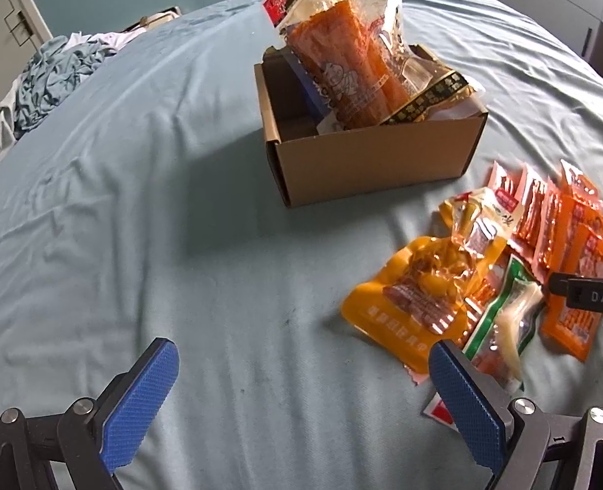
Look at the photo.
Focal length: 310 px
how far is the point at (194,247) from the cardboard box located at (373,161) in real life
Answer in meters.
Straight line: 0.167m.
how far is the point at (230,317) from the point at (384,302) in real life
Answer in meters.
Straight line: 0.113m.
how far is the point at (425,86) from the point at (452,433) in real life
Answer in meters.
Straight line: 0.242m.
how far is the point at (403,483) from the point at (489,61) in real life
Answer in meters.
Straight line: 0.550m.
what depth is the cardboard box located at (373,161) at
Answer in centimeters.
22.9cm or so.
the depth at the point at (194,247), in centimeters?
The point at (194,247) sits about 25.9cm away.
